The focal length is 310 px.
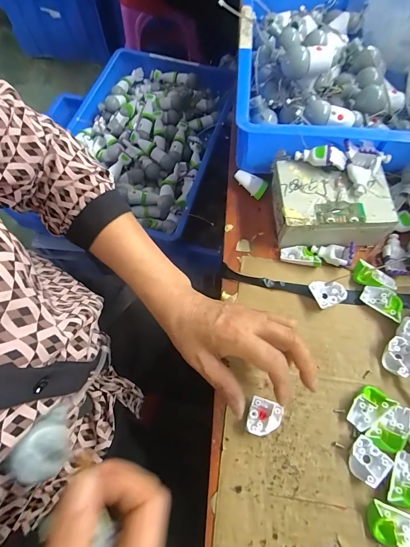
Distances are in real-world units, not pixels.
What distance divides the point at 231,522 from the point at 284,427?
0.302 feet

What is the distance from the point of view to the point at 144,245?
0.316 metres

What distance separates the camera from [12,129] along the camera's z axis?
0.837ft

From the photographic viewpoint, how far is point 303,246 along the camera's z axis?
0.375 metres

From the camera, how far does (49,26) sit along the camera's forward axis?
1548 mm

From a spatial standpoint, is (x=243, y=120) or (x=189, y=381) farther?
(x=189, y=381)

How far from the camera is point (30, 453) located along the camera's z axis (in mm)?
194

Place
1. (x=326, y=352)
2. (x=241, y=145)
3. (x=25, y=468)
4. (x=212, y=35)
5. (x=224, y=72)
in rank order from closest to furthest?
(x=25, y=468) → (x=326, y=352) → (x=241, y=145) → (x=224, y=72) → (x=212, y=35)

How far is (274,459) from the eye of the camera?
0.293m

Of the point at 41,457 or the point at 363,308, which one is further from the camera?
the point at 363,308

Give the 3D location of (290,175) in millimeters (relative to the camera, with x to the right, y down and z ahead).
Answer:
(100, -115, 367)

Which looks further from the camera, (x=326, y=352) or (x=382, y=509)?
(x=326, y=352)

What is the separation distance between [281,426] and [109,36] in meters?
1.858

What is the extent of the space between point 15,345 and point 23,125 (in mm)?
195

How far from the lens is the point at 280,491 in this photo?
0.925ft

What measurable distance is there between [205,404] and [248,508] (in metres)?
0.352

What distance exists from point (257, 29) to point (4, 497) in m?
0.631

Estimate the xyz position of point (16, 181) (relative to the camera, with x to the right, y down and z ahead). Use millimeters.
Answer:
(-161, -78, 269)

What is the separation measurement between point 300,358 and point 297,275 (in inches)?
4.98

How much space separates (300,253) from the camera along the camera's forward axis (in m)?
0.368

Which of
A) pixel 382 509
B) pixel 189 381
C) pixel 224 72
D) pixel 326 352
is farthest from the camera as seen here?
pixel 224 72

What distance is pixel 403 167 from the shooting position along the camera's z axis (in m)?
0.367

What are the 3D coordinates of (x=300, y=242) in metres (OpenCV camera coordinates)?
(0.112, -0.036, 0.371)
